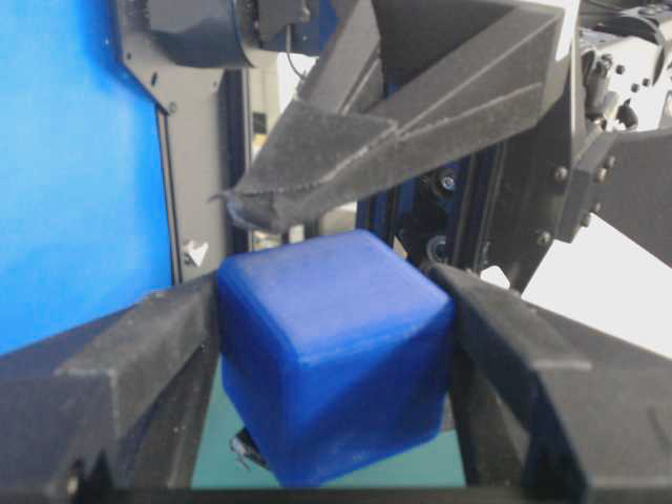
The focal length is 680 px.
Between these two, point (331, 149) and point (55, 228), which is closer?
point (331, 149)

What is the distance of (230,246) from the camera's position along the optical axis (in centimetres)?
75.0

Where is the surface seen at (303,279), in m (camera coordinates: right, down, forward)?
(-0.005, 0.004, 0.136)

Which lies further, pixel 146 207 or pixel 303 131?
pixel 146 207

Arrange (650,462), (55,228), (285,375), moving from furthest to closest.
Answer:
(55,228), (285,375), (650,462)

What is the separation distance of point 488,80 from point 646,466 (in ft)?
0.296

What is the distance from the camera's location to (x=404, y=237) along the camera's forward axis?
22.6 centimetres

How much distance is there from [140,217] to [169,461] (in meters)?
0.473

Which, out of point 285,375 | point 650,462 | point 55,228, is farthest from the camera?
point 55,228

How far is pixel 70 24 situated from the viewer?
0.451 metres

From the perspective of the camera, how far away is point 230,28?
48.9 cm

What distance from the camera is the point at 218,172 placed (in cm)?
68.9

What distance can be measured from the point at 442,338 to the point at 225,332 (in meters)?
0.046

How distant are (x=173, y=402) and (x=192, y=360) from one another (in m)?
0.010

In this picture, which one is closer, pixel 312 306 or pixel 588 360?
pixel 588 360

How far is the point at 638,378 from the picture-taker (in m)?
0.087

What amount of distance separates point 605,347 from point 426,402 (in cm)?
4.4

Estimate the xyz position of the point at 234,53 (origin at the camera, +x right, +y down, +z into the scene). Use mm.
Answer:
(-72, -155, 508)

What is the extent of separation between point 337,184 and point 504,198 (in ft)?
0.309

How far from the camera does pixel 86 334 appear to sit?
0.349 feet

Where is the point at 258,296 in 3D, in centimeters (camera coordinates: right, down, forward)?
(-1.4, 0.7, 13.0)

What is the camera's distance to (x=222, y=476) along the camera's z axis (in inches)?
22.50

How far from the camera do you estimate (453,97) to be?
139 millimetres
